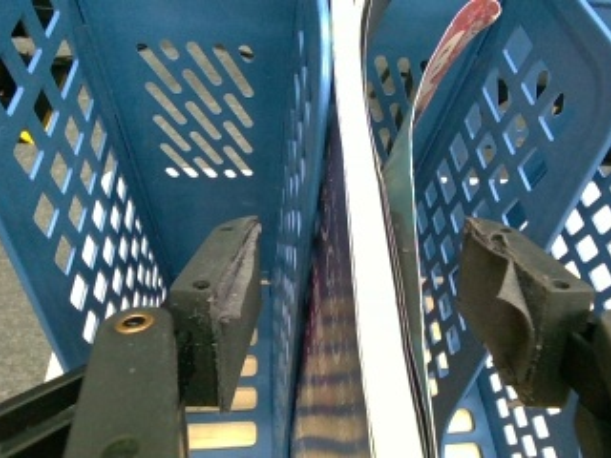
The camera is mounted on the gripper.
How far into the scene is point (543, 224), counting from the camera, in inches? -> It's about 5.4 inches away.
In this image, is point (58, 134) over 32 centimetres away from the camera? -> No.
